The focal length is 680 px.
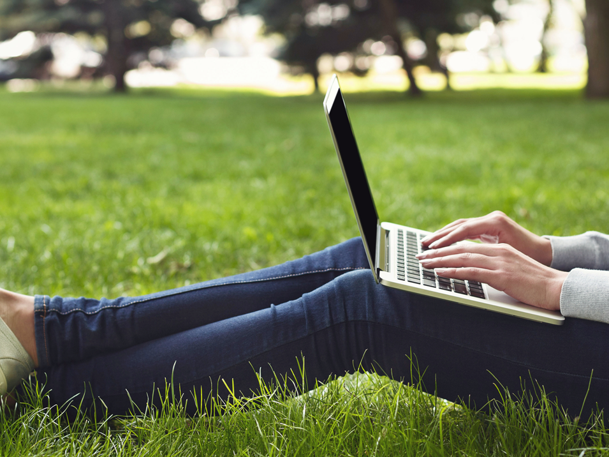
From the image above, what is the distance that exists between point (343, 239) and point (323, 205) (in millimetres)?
902

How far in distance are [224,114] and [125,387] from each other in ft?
36.5

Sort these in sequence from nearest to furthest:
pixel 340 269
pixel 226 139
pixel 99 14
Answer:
1. pixel 340 269
2. pixel 226 139
3. pixel 99 14

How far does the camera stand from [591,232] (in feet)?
6.58

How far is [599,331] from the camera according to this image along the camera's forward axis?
1.54 metres

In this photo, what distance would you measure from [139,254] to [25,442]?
2.13 metres

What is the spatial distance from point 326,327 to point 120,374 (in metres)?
0.58

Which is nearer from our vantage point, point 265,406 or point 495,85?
point 265,406

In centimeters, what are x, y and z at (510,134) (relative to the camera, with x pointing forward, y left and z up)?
(886, -269, 123)

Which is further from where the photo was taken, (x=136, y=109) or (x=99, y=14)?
(x=99, y=14)

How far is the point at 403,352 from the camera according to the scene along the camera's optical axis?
168cm

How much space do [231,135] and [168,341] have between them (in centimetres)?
741

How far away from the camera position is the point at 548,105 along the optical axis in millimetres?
13623

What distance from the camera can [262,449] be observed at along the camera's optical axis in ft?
5.69

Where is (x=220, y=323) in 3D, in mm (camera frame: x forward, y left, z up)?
(1804, 222, -252)

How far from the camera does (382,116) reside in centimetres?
1176

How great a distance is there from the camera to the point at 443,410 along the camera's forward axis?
184cm

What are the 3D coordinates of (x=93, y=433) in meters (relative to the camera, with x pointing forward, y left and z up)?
(1.80, 0.56, -0.54)

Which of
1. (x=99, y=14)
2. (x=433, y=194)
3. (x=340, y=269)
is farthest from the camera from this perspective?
(x=99, y=14)

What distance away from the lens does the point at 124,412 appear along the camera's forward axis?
1828mm

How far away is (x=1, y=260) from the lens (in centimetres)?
375

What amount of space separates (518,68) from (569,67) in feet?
15.1

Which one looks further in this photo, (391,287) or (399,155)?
(399,155)
